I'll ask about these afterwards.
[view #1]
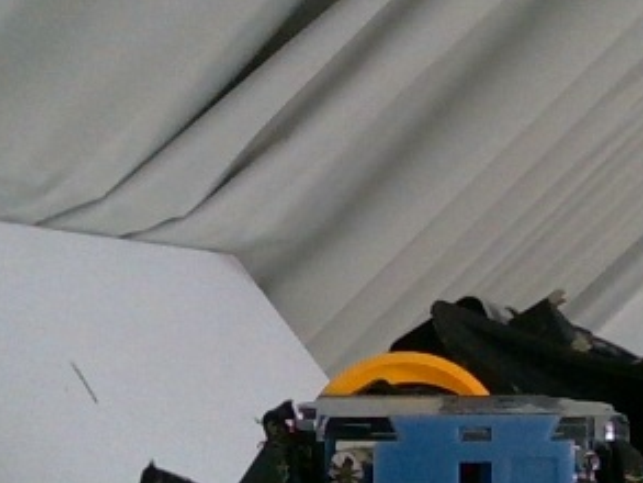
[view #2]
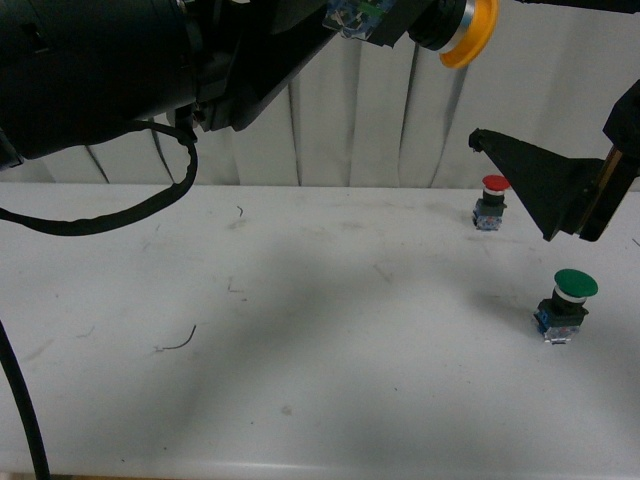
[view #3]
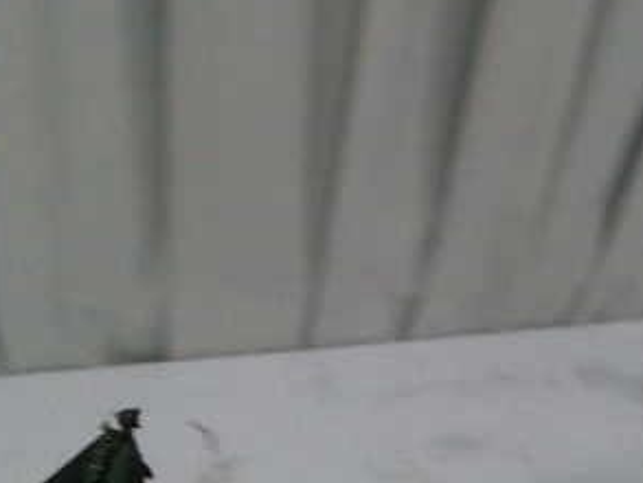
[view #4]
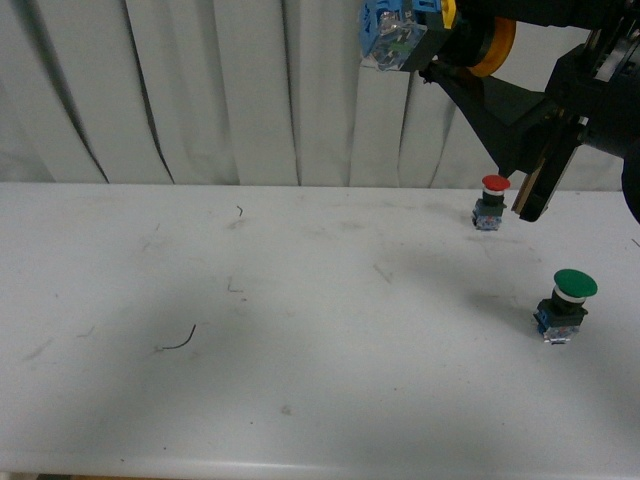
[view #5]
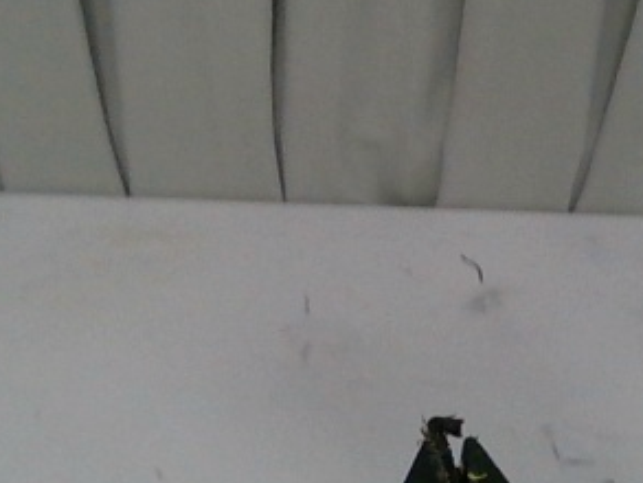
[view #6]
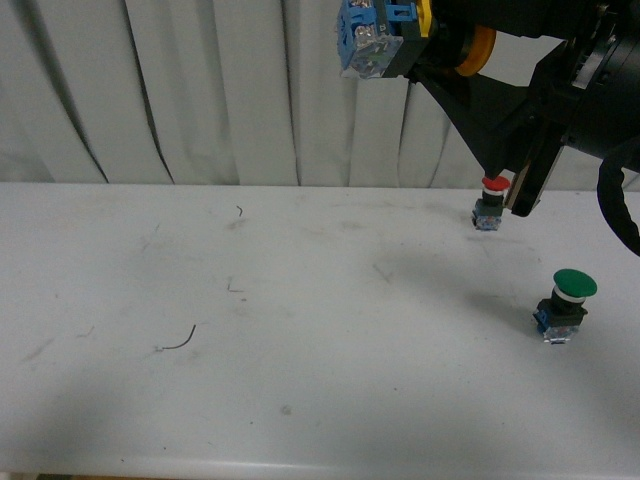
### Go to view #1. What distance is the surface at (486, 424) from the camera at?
About 85 millimeters from the camera.

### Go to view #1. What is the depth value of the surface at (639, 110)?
It's roughly 1218 millimeters from the lens.

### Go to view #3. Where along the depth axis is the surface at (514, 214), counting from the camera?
642 millimeters from the camera.

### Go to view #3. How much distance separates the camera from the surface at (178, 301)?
Depth: 643 millimeters.

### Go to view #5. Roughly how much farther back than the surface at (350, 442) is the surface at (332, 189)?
About 216 millimeters.

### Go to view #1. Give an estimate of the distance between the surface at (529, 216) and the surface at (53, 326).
They're about 796 millimeters apart.

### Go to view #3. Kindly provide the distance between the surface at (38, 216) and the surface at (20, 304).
Somewhere around 79 millimeters.

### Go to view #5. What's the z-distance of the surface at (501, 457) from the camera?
The depth is 459 millimeters.

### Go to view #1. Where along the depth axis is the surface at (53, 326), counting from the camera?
Its depth is about 672 millimeters.

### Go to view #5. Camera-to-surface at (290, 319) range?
That's 564 millimeters.

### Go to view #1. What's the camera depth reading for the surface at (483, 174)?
It's roughly 1117 millimeters from the lens.

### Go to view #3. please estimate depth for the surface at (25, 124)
Looks like 537 millimeters.

